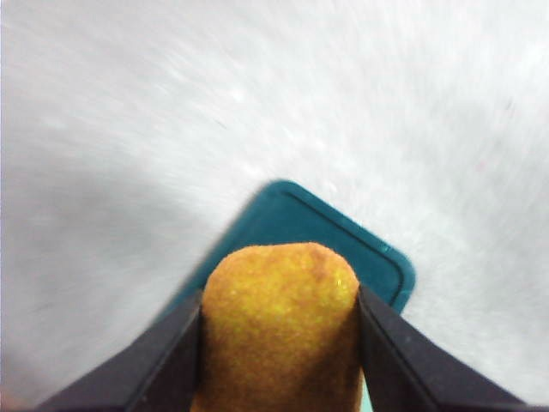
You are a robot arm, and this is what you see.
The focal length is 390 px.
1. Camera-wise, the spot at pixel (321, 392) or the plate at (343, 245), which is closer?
The spot at pixel (321, 392)
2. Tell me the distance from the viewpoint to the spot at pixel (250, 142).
Approx. 39.0 centimetres
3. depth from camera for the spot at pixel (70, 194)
Approx. 34.9 centimetres
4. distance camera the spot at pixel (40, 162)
Approx. 35.7 centimetres
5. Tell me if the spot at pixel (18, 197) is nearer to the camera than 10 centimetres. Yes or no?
No
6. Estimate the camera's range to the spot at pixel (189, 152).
Approx. 37.8 centimetres
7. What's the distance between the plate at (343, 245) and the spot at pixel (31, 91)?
Approx. 33.8 centimetres
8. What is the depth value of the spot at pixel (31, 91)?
Approx. 38.4 centimetres
